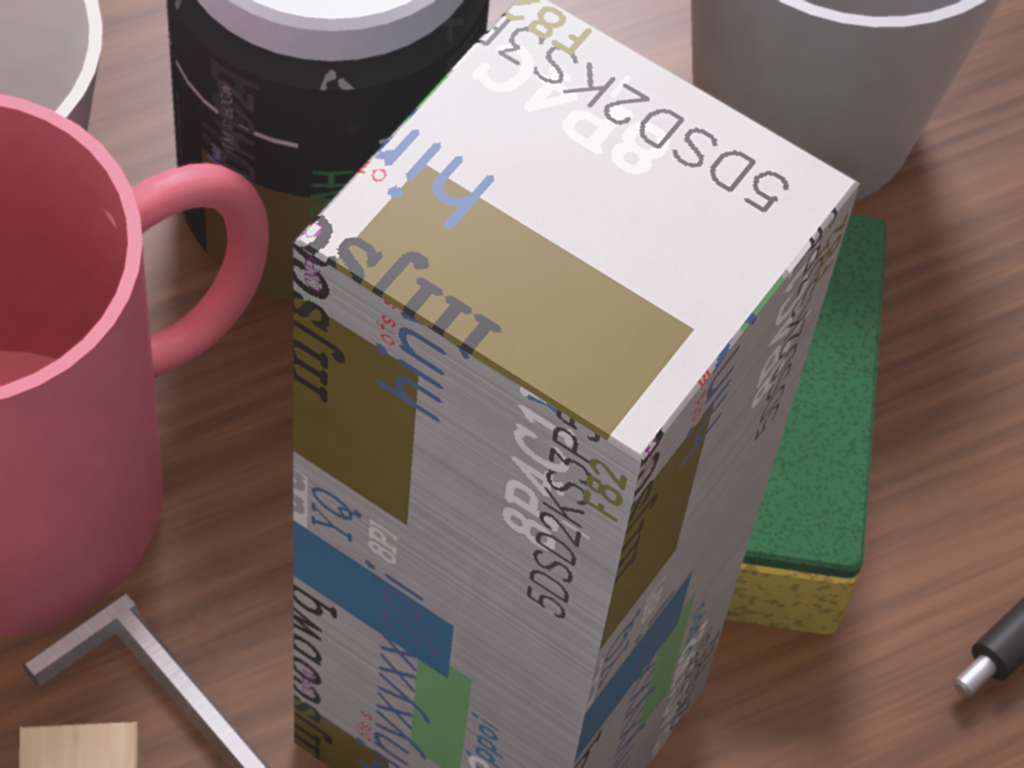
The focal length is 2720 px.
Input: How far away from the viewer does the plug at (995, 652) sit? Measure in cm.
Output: 66.2 cm
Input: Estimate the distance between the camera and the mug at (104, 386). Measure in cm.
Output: 59.1 cm
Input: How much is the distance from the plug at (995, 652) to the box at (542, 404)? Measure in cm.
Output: 24.5 cm
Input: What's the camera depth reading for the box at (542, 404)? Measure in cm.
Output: 45.4 cm
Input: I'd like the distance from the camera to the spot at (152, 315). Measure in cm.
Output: 70.8 cm
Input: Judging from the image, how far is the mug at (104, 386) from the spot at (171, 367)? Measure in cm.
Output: 8.0 cm
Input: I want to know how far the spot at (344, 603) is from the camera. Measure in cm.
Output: 56.8 cm
